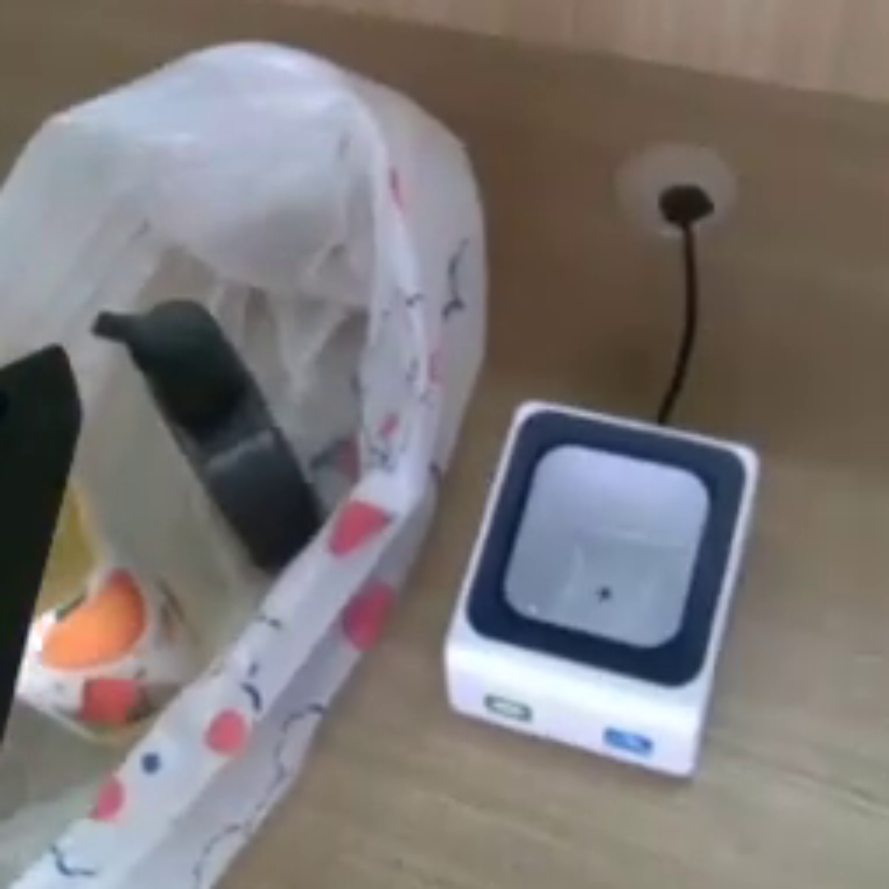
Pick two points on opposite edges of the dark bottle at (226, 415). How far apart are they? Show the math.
Actual size: about 3.3 cm
Endpoints: (181, 447), (259, 393)
Apparent size = sqrt((259 - 181)^2 + (447 - 393)^2) = 95 px
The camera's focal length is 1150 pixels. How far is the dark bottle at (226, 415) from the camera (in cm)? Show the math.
Depth = focal length * actual size / apparent size = 1150 * 3.3 / 95 = 39.9 cm
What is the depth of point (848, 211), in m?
0.54
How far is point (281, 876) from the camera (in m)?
0.42
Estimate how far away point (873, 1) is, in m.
0.52
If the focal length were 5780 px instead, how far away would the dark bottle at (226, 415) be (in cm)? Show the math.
Depth = focal length * actual size / apparent size = 5780 * 3.3 / 95 = 200.8 cm
